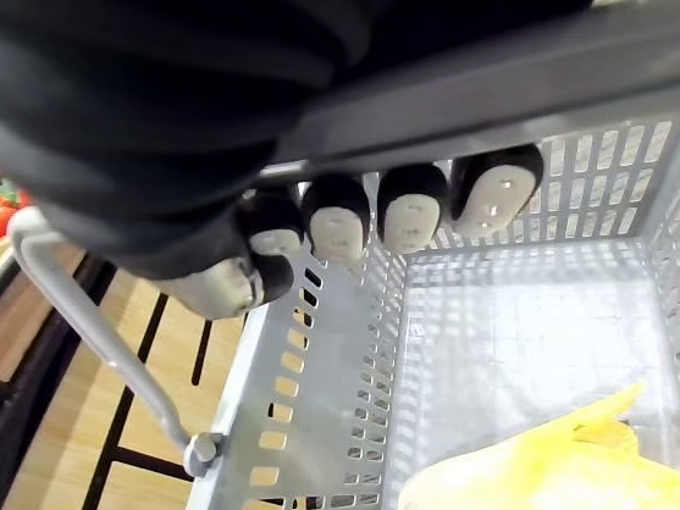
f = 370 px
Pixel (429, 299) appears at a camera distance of 356 mm.
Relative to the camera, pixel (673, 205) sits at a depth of 258 mm.
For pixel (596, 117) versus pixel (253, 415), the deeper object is pixel (253, 415).
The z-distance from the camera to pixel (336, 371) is 246 mm.
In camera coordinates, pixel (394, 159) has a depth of 77 mm.
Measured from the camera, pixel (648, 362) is 261 mm away.
